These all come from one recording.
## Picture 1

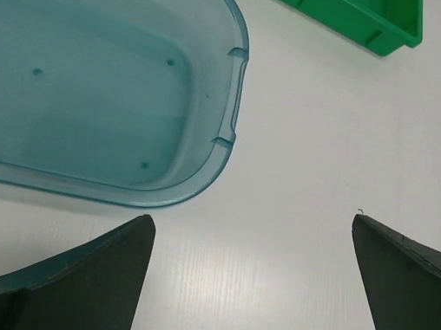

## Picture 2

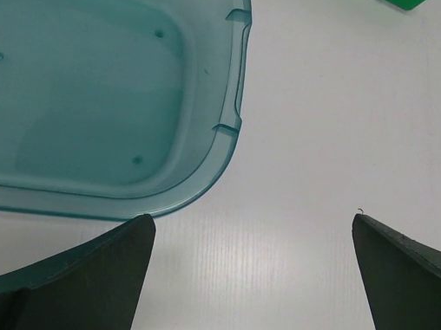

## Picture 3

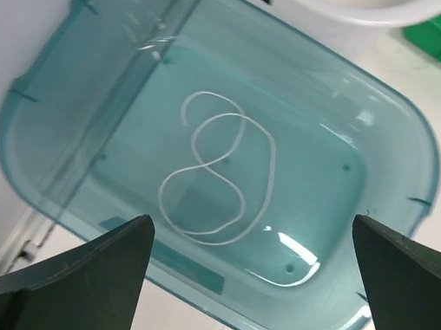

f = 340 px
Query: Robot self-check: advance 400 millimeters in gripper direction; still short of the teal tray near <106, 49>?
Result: no
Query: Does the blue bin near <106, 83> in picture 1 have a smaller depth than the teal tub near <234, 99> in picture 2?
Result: no
